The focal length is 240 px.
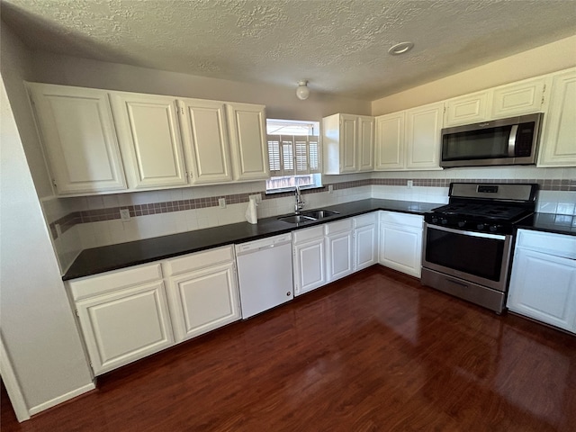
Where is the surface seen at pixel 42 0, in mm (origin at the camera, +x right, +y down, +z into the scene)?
(-1341, -1179, 1303)

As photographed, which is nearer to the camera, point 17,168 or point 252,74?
point 17,168

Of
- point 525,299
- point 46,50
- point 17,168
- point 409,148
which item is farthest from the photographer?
point 409,148

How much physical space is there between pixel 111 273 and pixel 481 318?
3292 mm

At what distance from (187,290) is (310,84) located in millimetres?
2706

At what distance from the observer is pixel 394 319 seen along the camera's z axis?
2.38m

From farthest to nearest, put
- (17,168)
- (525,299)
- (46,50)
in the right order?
(525,299) > (46,50) > (17,168)

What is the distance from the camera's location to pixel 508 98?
7.68 feet

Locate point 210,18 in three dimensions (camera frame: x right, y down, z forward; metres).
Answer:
(-0.50, -1.28, 1.54)

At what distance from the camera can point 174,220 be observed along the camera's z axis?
248 cm

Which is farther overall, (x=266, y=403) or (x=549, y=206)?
(x=549, y=206)

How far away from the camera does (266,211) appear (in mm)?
3076

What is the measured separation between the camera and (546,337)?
2.02 m

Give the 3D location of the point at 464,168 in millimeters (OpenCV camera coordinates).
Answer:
(2228, -595, 3000)

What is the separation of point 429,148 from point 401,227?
1051mm

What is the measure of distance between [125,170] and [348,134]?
2.69 metres

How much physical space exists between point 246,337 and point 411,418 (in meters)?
1.40

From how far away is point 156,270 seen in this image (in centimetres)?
191

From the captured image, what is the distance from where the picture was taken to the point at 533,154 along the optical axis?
223 centimetres

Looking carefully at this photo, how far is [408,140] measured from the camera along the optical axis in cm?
323

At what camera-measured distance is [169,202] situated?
2.44 meters

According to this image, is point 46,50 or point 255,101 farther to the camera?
point 255,101

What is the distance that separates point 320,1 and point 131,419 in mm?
2879
